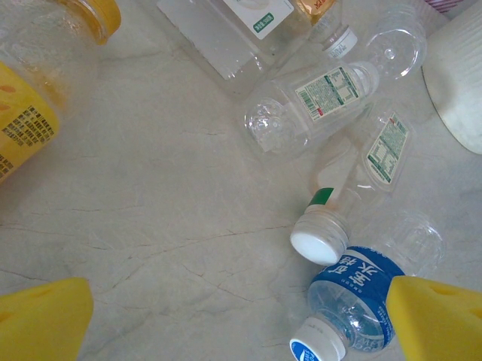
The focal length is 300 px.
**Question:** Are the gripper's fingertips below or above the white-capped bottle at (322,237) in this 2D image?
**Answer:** The gripper's fingertips appear below the white-capped bottle at (322,237) in the 2D image.

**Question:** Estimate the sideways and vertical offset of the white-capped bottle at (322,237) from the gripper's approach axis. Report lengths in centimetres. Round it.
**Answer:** To line the gripper up with the white-capped bottle at (322,237) in its own frame, it should move 6 centimetres right and 5 centimetres down.

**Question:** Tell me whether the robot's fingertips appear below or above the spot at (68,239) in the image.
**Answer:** The robot's fingertips appear below the spot at (68,239) in the image.

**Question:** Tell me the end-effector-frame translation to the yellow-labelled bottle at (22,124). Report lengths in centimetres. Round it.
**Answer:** Shift 10 centimetres left, 4 centimetres up and 6 centimetres forward.

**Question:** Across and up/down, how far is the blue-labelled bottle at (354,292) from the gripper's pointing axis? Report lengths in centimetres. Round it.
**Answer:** To line the gripper up with the blue-labelled bottle at (354,292) in its own frame, it should move 8 centimetres right and 8 centimetres down.

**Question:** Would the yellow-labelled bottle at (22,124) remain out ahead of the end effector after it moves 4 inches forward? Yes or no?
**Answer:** No

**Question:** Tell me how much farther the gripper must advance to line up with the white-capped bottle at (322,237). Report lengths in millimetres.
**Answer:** About 101 millimetres.

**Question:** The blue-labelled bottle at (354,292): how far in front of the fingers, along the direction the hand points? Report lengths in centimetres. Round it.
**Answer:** About 7 centimetres, forward only.

